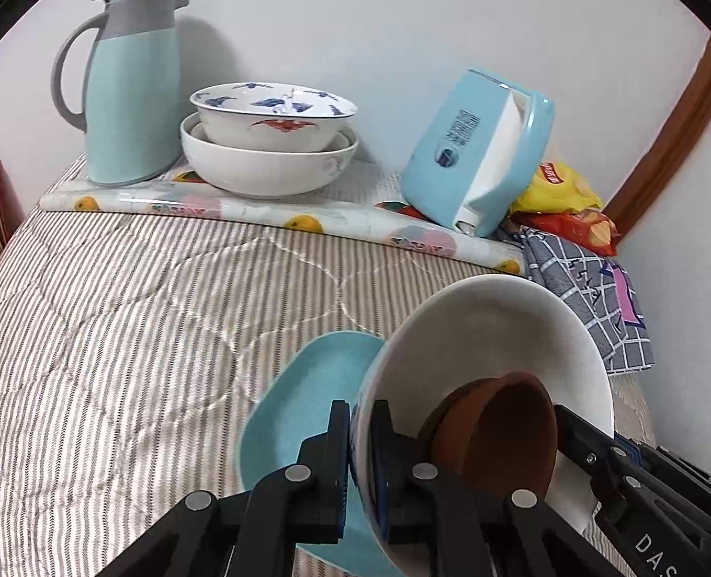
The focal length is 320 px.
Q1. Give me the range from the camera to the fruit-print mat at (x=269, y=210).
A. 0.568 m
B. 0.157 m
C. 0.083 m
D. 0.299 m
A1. D.

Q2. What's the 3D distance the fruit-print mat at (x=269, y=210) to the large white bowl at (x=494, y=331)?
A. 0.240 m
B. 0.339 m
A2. A.

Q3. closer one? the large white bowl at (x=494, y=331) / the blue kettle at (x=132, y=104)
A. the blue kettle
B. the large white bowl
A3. B.

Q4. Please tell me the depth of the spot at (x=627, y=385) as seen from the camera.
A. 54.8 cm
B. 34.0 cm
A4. B.

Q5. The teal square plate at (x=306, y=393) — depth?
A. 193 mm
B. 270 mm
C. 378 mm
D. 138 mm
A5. A.

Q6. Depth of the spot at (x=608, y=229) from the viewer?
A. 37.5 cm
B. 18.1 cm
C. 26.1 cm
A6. A.

